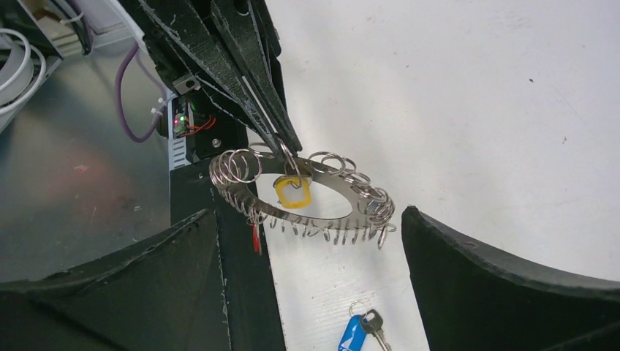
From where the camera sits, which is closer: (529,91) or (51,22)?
(529,91)

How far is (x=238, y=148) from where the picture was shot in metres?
0.482

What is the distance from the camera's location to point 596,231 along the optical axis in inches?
14.04

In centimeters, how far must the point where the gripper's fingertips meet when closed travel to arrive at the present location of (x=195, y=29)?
11.0

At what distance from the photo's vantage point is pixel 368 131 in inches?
18.01

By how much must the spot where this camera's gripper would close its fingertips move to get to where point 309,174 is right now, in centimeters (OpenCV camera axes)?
(0.1, -2.0, 5.2)

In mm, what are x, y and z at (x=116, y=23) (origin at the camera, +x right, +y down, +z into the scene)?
(-414, -331, 667)

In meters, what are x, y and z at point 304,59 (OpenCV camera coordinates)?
(-0.011, -0.204, 0.542)

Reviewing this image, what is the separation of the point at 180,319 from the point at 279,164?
4.08 inches

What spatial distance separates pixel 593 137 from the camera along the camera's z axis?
40.8 cm

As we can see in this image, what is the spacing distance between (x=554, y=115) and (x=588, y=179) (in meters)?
0.098

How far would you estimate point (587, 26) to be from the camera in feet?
1.611

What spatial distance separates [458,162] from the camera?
41.6 centimetres

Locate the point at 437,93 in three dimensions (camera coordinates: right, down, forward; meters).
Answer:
(0.191, -0.128, 0.472)

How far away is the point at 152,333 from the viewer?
0.089 metres

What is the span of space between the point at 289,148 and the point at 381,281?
243mm

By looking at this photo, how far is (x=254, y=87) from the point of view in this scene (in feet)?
0.565

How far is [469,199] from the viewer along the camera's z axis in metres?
0.392

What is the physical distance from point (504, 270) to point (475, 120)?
16.65 inches

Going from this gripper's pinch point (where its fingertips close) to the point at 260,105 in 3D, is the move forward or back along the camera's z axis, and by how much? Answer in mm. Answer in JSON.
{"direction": "forward", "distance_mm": 27}

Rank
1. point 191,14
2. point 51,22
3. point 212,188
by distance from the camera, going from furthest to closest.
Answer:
point 51,22, point 212,188, point 191,14

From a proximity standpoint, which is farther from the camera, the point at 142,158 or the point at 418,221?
the point at 142,158

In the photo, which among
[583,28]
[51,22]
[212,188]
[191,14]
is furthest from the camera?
[51,22]

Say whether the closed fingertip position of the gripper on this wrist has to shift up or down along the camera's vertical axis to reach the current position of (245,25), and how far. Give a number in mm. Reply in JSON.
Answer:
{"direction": "up", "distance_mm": 102}

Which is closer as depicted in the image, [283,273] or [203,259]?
[203,259]

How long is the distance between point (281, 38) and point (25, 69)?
18.02 inches

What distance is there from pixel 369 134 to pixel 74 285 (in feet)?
1.389
